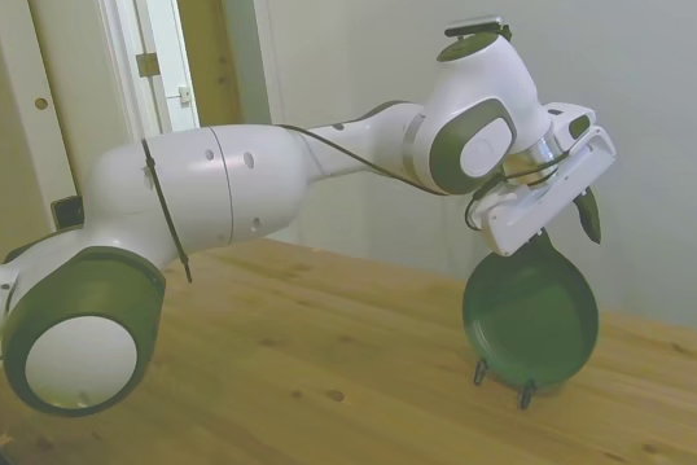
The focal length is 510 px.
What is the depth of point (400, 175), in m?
0.586
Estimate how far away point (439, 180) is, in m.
0.525
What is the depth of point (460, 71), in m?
0.529
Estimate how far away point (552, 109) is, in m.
0.630
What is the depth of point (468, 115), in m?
0.518
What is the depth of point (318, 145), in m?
0.578
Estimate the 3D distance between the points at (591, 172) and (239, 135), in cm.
45.0
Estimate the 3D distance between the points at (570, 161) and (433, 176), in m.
0.212
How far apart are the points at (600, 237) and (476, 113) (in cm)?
30.2
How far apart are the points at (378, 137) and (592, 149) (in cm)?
26.5
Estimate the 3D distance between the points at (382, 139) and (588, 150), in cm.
25.6
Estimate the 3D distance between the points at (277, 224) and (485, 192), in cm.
27.9
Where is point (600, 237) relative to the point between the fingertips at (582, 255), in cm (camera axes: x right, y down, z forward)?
1.6, -2.6, -1.5
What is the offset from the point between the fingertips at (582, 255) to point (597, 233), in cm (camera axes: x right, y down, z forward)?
1.1, -3.2, -1.8
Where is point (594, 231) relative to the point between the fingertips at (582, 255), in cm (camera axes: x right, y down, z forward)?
0.8, -3.5, -1.3
